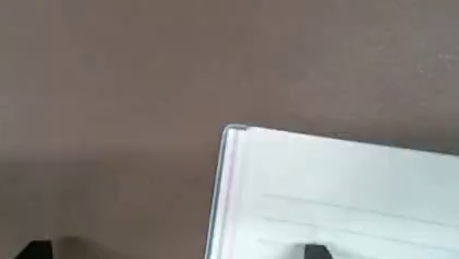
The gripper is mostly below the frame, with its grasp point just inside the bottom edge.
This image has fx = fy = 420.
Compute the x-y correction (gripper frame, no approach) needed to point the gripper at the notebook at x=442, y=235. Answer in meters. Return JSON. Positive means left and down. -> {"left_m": -0.088, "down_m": -0.011}
